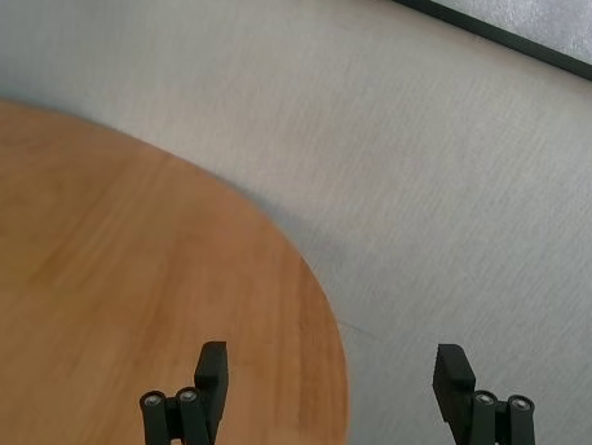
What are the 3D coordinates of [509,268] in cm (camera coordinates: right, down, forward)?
(22.9, 4.9, 54.4)

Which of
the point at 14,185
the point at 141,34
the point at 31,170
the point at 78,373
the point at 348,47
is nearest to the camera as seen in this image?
the point at 78,373

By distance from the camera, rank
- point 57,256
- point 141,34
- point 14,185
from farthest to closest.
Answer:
point 141,34 → point 14,185 → point 57,256

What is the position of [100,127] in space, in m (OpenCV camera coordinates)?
(-0.229, -0.111, 0.595)

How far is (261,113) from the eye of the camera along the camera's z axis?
550mm

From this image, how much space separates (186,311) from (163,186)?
18.9 centimetres

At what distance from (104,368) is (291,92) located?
1.100 feet

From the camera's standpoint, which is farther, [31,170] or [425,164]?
[425,164]

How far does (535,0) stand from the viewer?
1.385 ft

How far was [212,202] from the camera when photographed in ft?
1.737

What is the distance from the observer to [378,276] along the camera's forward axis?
1.930 feet

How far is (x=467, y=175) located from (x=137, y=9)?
0.387 metres

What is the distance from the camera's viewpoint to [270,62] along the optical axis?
1.725 ft

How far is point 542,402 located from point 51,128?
641 mm

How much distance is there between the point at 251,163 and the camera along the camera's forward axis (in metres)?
0.576

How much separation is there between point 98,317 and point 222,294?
3.90 inches

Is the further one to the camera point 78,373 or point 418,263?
point 418,263

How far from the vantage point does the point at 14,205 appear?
417 mm

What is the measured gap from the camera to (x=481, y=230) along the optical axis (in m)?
0.536

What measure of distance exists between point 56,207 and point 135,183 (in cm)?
9.3

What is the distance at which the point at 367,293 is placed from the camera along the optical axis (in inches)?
23.62

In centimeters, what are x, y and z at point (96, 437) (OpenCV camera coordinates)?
(-10.6, 11.4, 26.9)

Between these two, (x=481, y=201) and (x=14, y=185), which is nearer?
(x=14, y=185)
